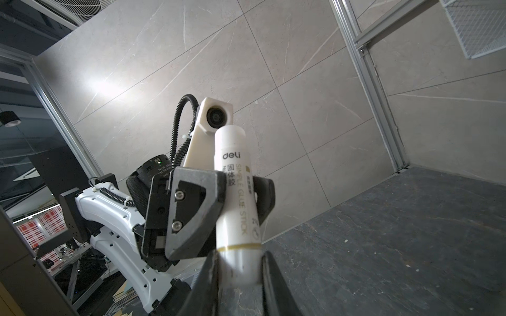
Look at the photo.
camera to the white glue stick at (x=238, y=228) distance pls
Approximately 89 mm.

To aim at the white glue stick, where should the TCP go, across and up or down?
Left: 1 mm and up: 18 mm.

